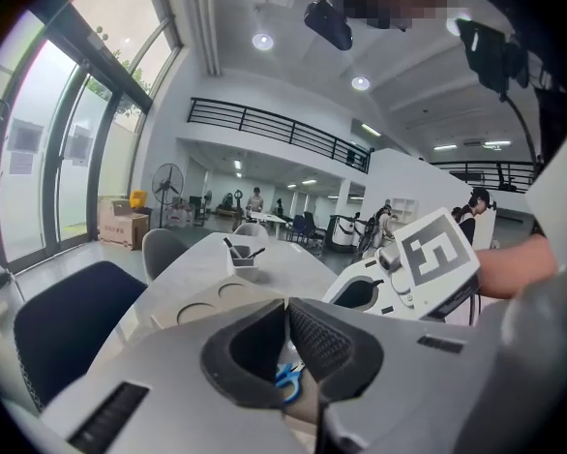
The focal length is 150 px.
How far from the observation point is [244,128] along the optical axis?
3.358 metres

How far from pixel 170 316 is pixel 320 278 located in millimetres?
543

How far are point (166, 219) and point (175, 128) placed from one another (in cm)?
227.1

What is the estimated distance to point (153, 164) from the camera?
7.443 ft

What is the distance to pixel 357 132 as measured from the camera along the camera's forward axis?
5.028 metres

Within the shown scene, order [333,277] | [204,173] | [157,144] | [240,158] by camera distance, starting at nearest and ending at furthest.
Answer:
[333,277]
[157,144]
[240,158]
[204,173]

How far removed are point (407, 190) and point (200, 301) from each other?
14.489 feet

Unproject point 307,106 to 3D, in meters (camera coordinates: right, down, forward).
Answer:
(0.721, -3.587, 3.571)

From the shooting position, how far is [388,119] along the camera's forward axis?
4098 mm

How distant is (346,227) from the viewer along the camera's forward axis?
3.733m

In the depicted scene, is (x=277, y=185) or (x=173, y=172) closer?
(x=173, y=172)

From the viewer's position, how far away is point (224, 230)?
4016mm

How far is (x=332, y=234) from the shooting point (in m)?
3.969

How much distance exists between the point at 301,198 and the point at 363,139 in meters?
3.816

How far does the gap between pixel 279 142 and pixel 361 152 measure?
9.241 ft

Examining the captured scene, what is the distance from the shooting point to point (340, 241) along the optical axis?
12.455ft

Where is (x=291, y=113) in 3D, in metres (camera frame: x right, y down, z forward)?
(0.245, -3.243, 3.521)

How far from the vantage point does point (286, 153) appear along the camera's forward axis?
3.604 metres

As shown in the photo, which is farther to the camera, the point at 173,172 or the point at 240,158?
the point at 240,158

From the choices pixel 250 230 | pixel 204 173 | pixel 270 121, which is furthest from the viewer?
pixel 204 173

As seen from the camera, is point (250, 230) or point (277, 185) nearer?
point (250, 230)

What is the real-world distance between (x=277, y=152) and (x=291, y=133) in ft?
2.595

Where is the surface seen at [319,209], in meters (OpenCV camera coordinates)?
(1.715, -0.820, 6.731)
